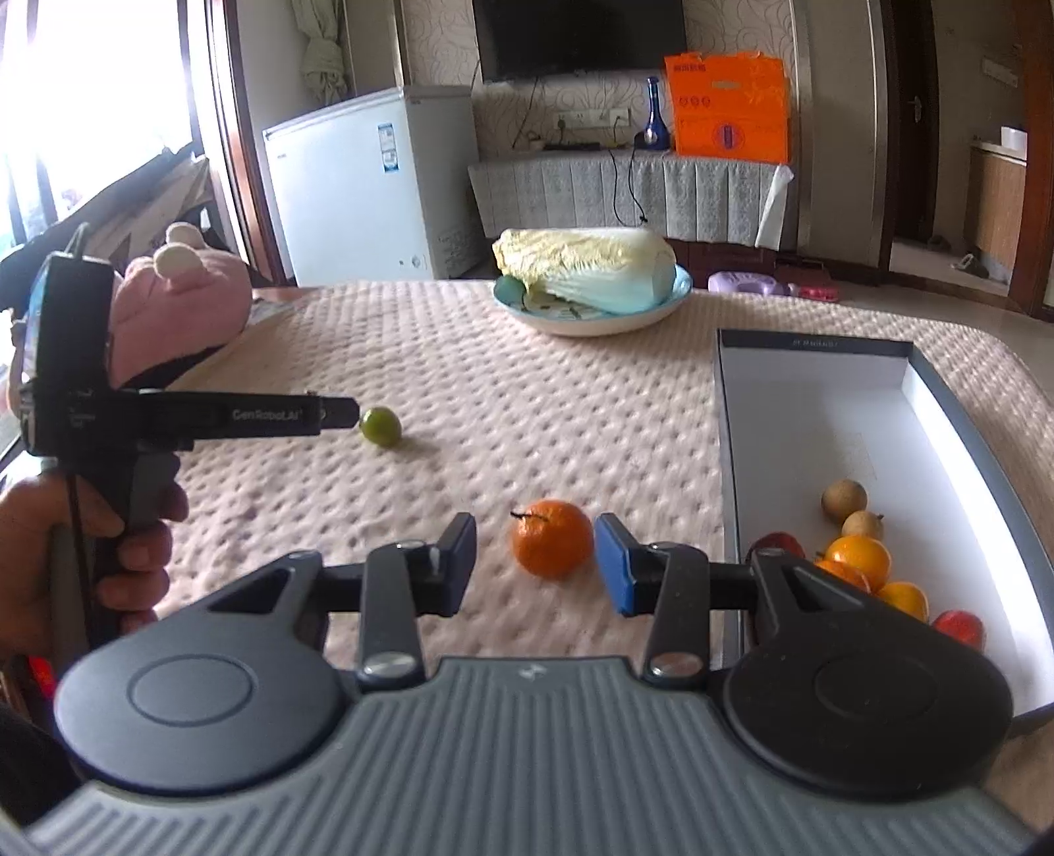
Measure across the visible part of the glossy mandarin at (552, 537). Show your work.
True size ≈ 4.0 cm
Edge pixels: (552, 498), (552, 580)
Apparent size = 580 - 498 = 82 px
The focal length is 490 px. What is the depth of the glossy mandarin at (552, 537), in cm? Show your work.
Distance = focal length · true size / apparent size = 490 · 4.0 / 82 = 23.9 cm
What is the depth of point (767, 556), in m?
0.084
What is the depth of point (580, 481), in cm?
29.0
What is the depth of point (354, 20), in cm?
184.9
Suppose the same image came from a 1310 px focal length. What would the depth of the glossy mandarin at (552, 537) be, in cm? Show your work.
Distance = focal length · true size / apparent size = 1310 · 4.0 / 82 = 63.9 cm
